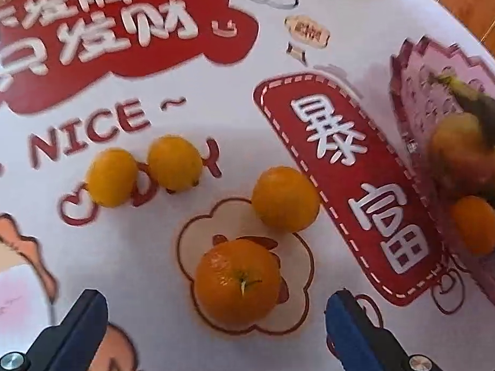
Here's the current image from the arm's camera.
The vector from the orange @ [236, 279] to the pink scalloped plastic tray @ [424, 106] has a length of 23 cm.
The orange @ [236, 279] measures 4 cm across.
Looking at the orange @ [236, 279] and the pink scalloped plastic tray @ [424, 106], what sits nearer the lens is the orange.
